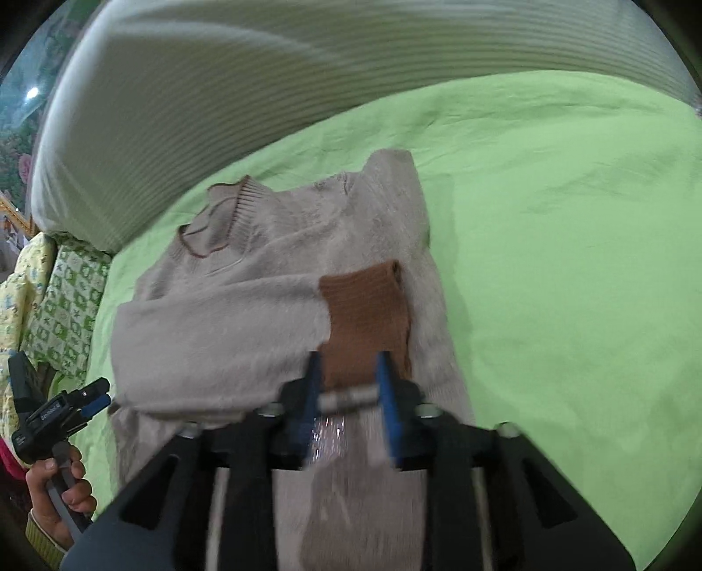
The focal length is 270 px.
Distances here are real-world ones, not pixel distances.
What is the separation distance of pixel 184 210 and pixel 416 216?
0.973 ft

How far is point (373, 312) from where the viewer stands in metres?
0.16

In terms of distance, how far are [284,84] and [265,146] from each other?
0.08 m

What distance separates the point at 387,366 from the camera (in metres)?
0.11

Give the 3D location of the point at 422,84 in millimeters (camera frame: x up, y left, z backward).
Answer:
(202, -73, -201)

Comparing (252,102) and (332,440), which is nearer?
(332,440)

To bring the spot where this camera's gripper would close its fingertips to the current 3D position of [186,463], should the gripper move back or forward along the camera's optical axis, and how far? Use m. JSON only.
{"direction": "back", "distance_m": 0.077}

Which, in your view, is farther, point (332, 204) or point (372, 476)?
point (332, 204)

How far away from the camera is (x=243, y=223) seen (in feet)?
0.76

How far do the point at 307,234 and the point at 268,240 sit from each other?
3.9 cm

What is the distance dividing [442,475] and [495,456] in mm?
22

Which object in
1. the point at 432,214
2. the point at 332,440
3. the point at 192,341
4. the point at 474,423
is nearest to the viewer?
the point at 474,423

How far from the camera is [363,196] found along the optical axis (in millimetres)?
198

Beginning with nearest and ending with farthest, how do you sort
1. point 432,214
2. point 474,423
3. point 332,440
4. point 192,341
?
point 474,423 < point 332,440 < point 432,214 < point 192,341

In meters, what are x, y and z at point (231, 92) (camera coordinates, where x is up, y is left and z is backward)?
(0.198, 0.117, -0.195)

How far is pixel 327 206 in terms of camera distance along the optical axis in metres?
0.21

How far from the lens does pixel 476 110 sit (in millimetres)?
188

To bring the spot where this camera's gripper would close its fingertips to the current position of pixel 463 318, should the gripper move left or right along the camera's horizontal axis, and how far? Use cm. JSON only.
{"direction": "right", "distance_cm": 6.3}

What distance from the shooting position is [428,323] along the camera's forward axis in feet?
0.47

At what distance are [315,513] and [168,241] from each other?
1.164 feet

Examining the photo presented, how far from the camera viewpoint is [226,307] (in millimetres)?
217

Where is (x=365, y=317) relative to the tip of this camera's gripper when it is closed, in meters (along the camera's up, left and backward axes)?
(0.021, -0.009, -0.030)

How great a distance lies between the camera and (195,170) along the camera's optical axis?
269mm

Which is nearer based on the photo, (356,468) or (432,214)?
(356,468)

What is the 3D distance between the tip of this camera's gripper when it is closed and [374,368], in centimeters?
2.1

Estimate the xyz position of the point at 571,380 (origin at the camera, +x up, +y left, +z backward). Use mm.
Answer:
(-47, -117, -99)

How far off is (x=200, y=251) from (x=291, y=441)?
260 mm
